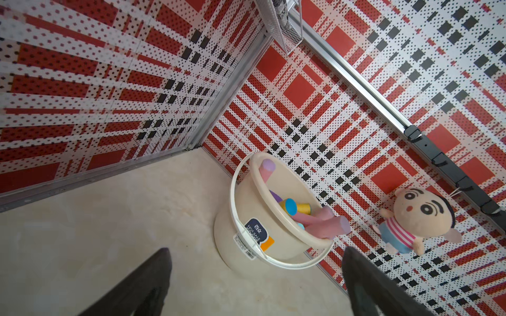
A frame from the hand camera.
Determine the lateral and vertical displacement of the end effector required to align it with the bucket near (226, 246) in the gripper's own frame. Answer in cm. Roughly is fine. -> 5 centimeters to the left, 21 centimeters down
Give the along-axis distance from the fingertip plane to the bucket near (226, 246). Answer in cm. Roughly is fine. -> 17 centimeters
